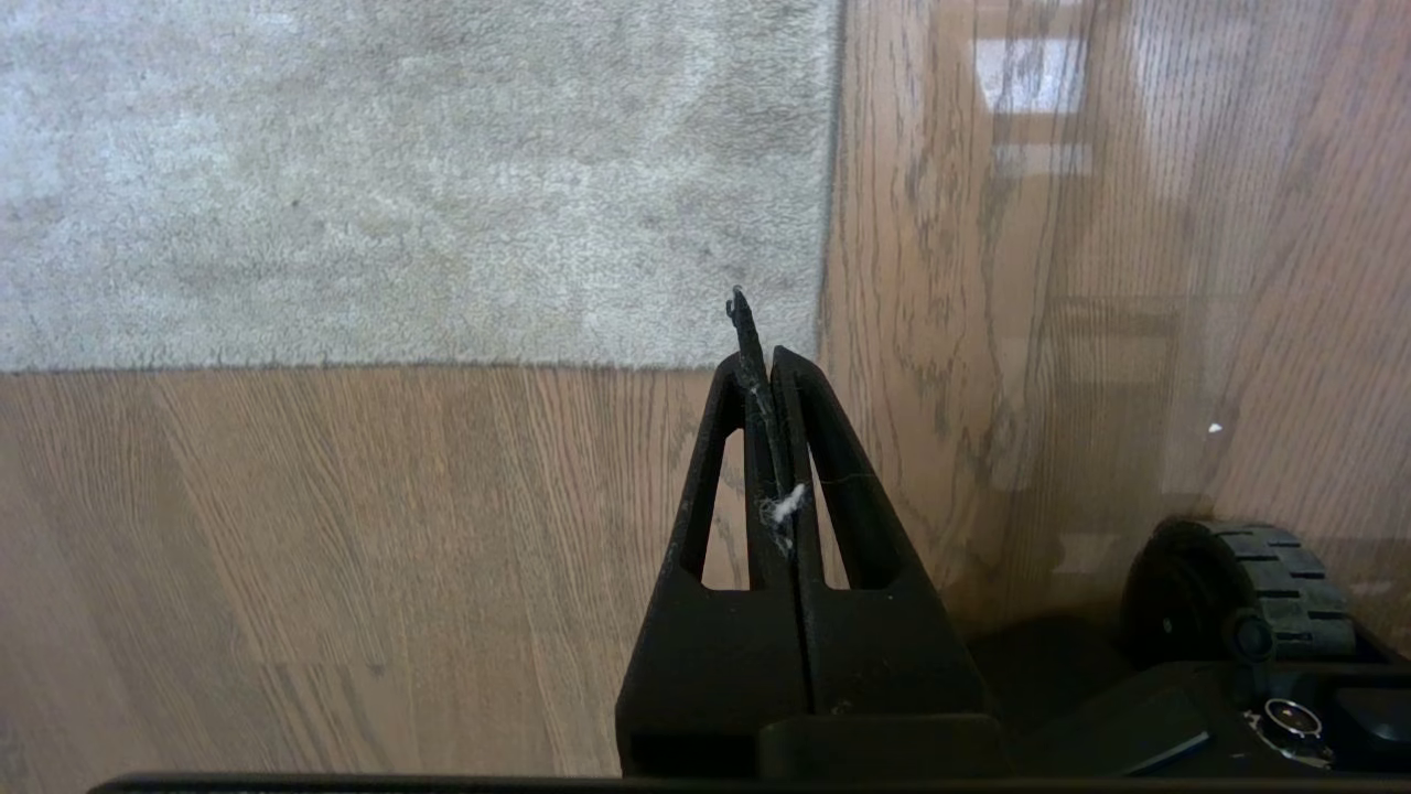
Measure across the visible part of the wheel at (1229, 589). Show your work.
Actual size ≈ 13.6 cm
Edges: (1123, 594), (1332, 585)
Size in pixels = √((1332 - 1123)² + (594 - 585)²) = 209 px
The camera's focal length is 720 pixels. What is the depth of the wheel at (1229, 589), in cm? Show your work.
Distance = focal length · actual size / size in pixels = 720 · 13.6 / 209 = 46.9 cm
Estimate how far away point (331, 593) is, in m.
0.592
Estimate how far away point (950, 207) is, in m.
0.448
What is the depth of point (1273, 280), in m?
0.458
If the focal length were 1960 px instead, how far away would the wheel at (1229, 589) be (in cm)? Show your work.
Distance = focal length · actual size / size in pixels = 1960 · 13.6 / 209 = 127.5 cm
